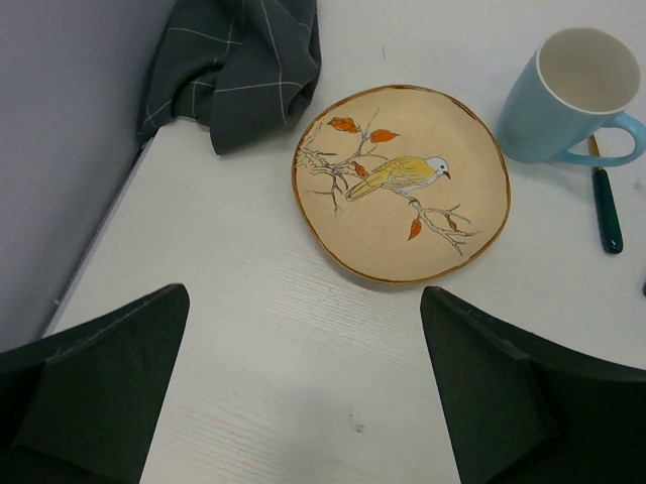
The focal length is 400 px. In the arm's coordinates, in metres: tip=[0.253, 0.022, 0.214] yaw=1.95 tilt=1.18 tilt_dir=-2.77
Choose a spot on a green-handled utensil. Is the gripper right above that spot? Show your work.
Green-handled utensil: at (607, 212)
Going straight down, the gripper lands at: (313, 336)
Offset right in the picture ≈ 0.272 m
Offset up in the picture ≈ 0.110 m
Picture right, in the arm's axes = (cos(yaw), sin(yaw)) = (cos(1.95), sin(1.95)) = (-0.370, 0.929)
Picture up, in the arm's axes = (-sin(yaw), cos(yaw)) = (-0.929, -0.370)
Move = offset right × picture right + offset up × picture up = 0.272 × (-0.370, 0.929) + 0.110 × (-0.929, -0.370) = (-0.203, 0.212) m
Goal = tip + move = (0.253, 0.022) + (-0.203, 0.212) = (0.050, 0.234) m
Length of the move = √((-0.203)² + 0.212²) = 0.294 m
Lined up (within 0.02 m)? 0.294 ≥ 0.02, so no
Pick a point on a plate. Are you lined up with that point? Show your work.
Plate: at (400, 178)
Going straight down, the gripper lands at: (313, 336)
Offset right in the picture ≈ 0.082 m
Offset up in the picture ≈ 0.145 m
Picture right, in the arm's axes = (cos(yaw), sin(yaw)) = (cos(1.95), sin(1.95)) = (-0.370, 0.929)
Picture up, in the arm's axes = (-sin(yaw), cos(yaw)) = (-0.929, -0.370)
Move = offset right × picture right + offset up × picture up = 0.082 × (-0.370, 0.929) + 0.145 × (-0.929, -0.370) = (-0.165, 0.023) m
Goal = tip + move = (0.253, 0.022) + (-0.165, 0.023) = (0.088, 0.045) m
Length of the move = √((-0.165)² + 0.023²) = 0.167 m
Lined up (within 0.02 m)? 0.167 ≥ 0.02, so no
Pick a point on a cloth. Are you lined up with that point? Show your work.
Cloth: at (236, 68)
Going straight down, the gripper lands at: (313, 336)
Offset right in the picture ≈ -0.072 m
Offset up in the picture ≈ 0.241 m
Picture right, in the arm's axes = (cos(yaw), sin(yaw)) = (cos(1.95), sin(1.95)) = (-0.370, 0.929)
Picture up, in the arm's axes = (-sin(yaw), cos(yaw)) = (-0.929, -0.370)
Move = offset right × picture right + offset up × picture up = -0.072 × (-0.370, 0.929) + 0.241 × (-0.929, -0.370) = (-0.197, -0.156) m
Goal = tip + move = (0.253, 0.022) + (-0.197, -0.156) = (0.056, -0.134) m
Length of the move = √((-0.197)² + (-0.156)²) = 0.251 m
Lined up (within 0.02 m)? 0.251 ≥ 0.02, so no
